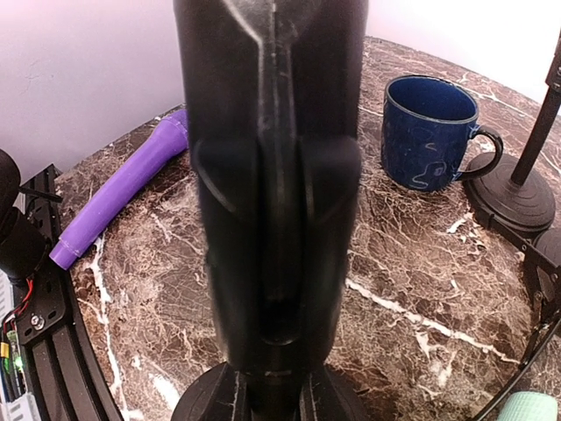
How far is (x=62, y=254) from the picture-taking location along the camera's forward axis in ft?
0.802

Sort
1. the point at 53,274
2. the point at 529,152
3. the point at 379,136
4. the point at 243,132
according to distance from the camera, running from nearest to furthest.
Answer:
the point at 243,132, the point at 529,152, the point at 53,274, the point at 379,136

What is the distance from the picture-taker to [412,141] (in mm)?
229

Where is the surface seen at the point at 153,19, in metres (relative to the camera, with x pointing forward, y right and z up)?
(0.384, -0.188, 0.302)

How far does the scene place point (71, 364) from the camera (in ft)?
0.620

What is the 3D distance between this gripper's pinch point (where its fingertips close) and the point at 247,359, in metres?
0.040

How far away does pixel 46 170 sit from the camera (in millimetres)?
402

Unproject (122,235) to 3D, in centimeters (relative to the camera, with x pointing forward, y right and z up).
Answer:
(27.9, -15.3, -2.5)

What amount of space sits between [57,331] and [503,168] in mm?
462

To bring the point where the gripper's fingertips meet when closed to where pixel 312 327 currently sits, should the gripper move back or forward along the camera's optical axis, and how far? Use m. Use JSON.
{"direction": "back", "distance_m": 0.037}

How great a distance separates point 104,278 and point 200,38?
26.5 centimetres

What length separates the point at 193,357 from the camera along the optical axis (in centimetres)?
19.3

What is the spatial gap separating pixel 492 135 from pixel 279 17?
23.9cm

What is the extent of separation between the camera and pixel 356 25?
0.152 feet

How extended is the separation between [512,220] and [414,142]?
120 mm

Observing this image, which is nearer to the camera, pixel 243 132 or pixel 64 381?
pixel 243 132

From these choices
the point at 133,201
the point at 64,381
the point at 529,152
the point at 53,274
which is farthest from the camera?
the point at 133,201

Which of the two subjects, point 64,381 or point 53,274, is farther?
point 53,274

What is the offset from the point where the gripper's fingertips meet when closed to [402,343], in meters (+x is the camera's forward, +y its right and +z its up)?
(0.087, 0.090, -0.039)

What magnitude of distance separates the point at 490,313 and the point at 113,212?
0.358 metres

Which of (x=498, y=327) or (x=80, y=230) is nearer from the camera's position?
(x=498, y=327)

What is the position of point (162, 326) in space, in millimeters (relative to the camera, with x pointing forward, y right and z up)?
(211, -85, -89)

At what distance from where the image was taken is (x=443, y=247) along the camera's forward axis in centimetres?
22.4

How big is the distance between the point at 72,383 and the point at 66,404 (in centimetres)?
2.0

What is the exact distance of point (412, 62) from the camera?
474 millimetres

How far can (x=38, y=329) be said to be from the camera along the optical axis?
20.2cm

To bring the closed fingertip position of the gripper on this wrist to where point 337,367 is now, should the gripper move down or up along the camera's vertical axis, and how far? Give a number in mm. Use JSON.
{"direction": "down", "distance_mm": 52}
